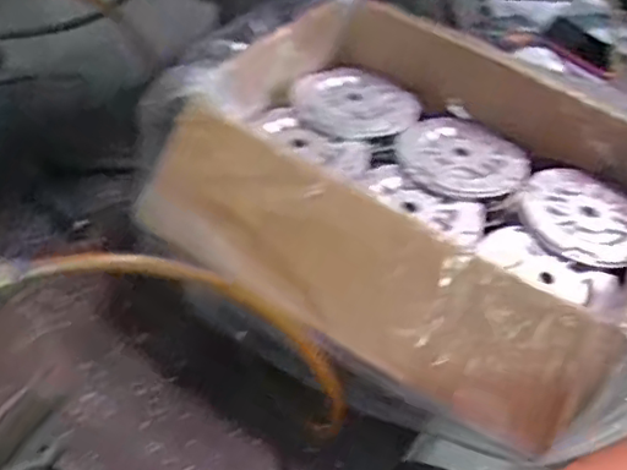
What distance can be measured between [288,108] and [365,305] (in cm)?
28.8

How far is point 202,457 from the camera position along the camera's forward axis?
67.4cm

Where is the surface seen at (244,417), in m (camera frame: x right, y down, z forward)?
(-0.070, 0.186, 0.717)

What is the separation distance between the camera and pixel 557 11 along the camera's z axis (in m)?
1.075

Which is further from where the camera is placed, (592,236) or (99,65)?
(99,65)

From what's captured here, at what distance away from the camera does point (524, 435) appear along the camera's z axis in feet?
1.751

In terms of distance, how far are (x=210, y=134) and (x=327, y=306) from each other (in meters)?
0.194

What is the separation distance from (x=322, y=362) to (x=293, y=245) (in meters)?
0.143

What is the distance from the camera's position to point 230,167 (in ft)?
2.112

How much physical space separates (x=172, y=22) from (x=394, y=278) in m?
0.608

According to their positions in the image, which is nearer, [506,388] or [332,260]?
[506,388]

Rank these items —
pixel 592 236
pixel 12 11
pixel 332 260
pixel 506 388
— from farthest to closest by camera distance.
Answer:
1. pixel 12 11
2. pixel 592 236
3. pixel 332 260
4. pixel 506 388

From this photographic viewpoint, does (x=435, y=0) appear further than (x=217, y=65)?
Yes

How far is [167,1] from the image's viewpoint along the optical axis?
0.989m

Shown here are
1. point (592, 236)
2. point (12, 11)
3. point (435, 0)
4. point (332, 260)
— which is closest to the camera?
point (332, 260)

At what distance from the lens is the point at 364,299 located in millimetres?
568

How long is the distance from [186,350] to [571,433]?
40.7 cm

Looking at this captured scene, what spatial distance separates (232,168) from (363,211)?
5.39 inches

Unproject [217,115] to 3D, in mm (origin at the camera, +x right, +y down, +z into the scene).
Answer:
(-85, -106, 659)

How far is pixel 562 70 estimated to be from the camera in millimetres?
1018

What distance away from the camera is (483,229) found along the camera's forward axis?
673 mm

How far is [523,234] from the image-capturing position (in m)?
0.661

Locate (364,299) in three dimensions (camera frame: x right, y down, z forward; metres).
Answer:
(0.041, 0.052, 0.568)
